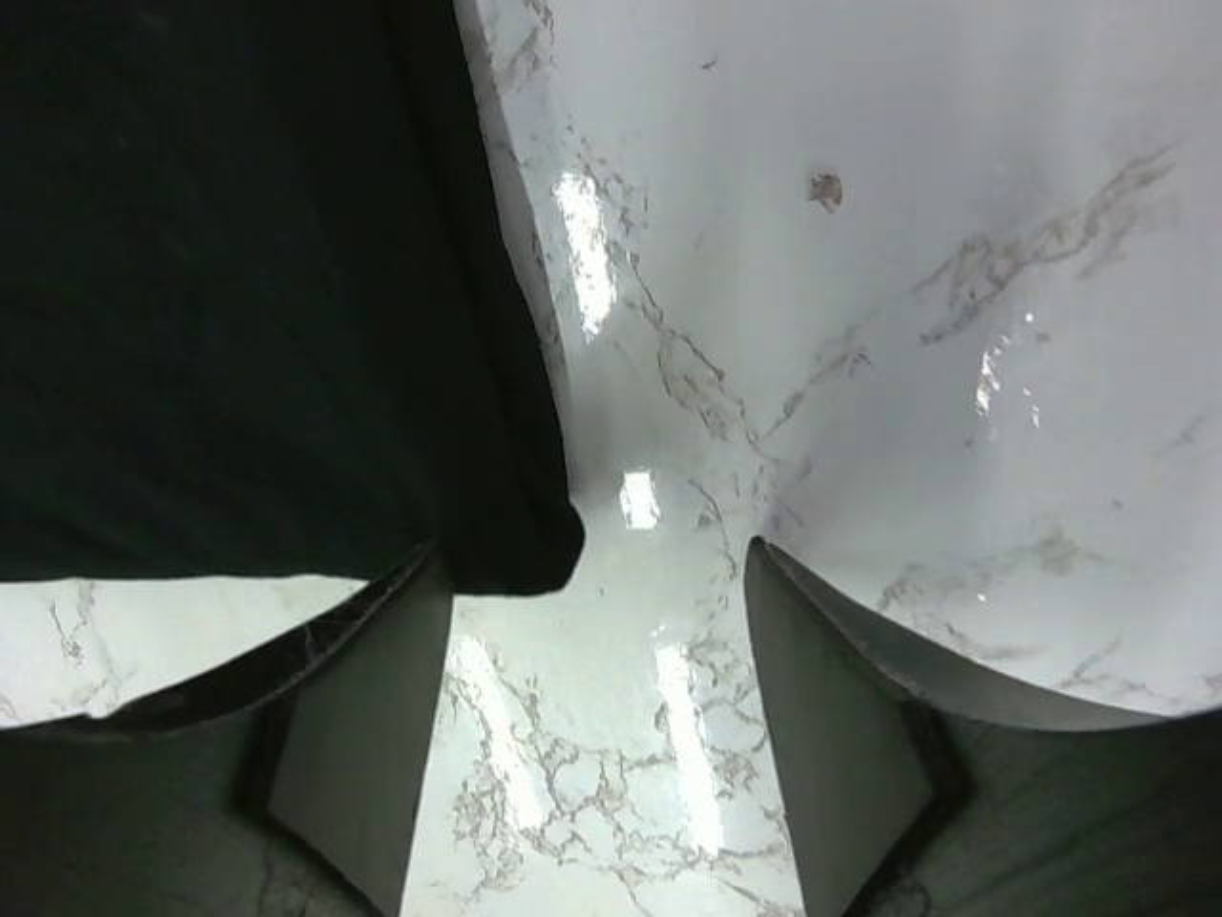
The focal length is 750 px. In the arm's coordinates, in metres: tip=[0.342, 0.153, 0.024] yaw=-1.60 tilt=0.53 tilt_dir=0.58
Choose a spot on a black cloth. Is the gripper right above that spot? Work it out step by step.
Black cloth: pixel (273, 371)
Going straight down, the gripper lands at: (619, 529)
Gap right in the picture ≈ -0.076 m
Gap up in the picture ≈ 0.032 m
Picture right, in the arm's axes = (cos(yaw), sin(yaw)) = (cos(-1.60), sin(-1.60)) = (-0.029, -1.000)
Picture up, in the arm's axes = (-sin(yaw), cos(yaw)) = (1.000, -0.029)
Move = gap right * picture right + gap up * picture up = -0.076 * (-0.029, -1.000) + 0.032 * (1.000, -0.029) = (0.034, 0.075) m
Target = tip + move = (0.342, 0.153) + (0.034, 0.075) = (0.376, 0.228) m
Distance to move = sqrt(0.034^2 + 0.075^2) = 0.082 m
Lined up (within 0.02 m)? 0.082 >= 0.02, so no
